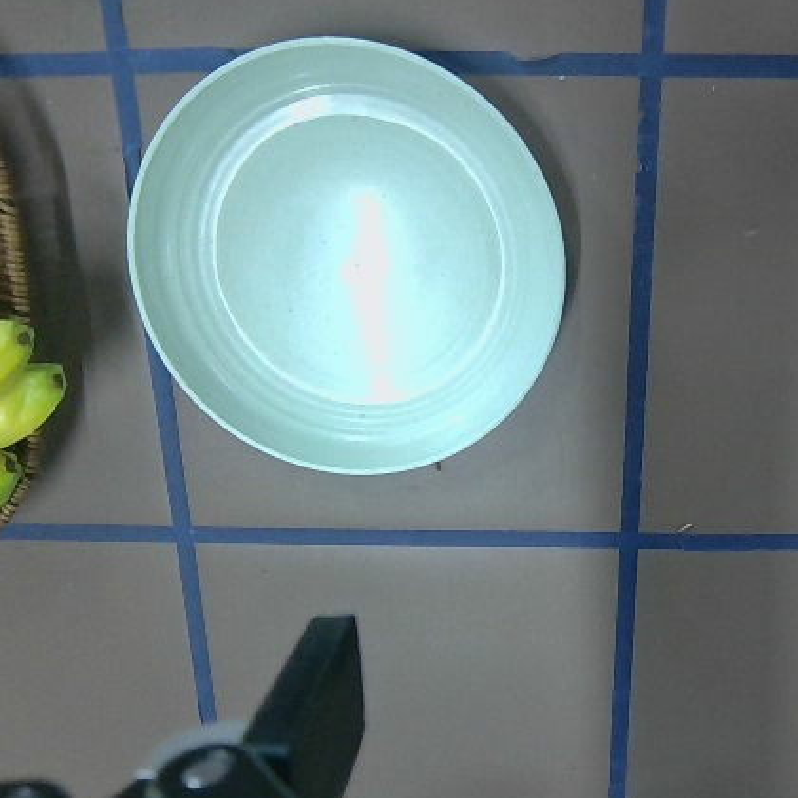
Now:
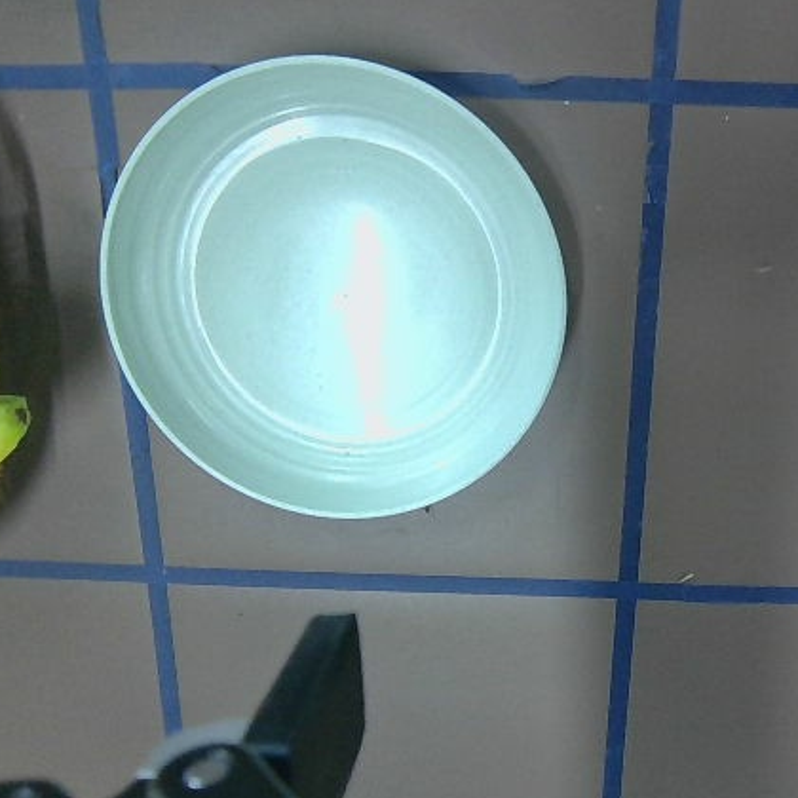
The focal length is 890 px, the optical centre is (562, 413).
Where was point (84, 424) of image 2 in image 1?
[114, 393]
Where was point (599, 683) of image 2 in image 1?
[604, 629]
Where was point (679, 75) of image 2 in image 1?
[667, 49]
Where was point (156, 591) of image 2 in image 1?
[185, 551]
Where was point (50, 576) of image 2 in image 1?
[84, 538]
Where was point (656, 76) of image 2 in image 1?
[645, 51]
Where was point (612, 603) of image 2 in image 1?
[615, 552]
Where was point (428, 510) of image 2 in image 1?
[439, 466]
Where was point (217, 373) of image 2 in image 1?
[238, 341]
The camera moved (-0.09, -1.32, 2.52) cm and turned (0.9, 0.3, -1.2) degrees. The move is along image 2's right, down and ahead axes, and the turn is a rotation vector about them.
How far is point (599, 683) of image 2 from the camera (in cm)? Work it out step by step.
Same point in image 1: (604, 629)
Lens distortion: small
With the camera's turn undone = (604, 629) rotated by (-0.9, -0.3, 1.2) degrees = (595, 645)
Disparity in y = 645 - 683 = -38 px
Pixels from centre = 645 - 413 = 232 px
Depth = (focal length * move down - pixels from centre * move ahead) / disparity = (890 * (-1.32) - 232 * 2.52) / (-38) = (-1174.8 - 584.64) / (-38) = -1759.44 / (-38) = 46.3 cm
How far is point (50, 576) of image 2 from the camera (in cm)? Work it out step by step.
Same point in image 1: (84, 538)
Lens distortion: small
With the camera's turn undone = (84, 538) rotated by (-0.9, -0.3, 1.2) degrees = (74, 543)
Disparity in y = 543 - 576 = -33 px
Pixels from centre = 543 - 413 = 130 px
Depth = (focal length * move down - pixels from centre * move ahead) / disparity = (890 * (-1.32) - 130 * 2.52) / (-33) = (-1174.8 - 327.6) / (-33) = -1502.4 / (-33) = 45.5 cm
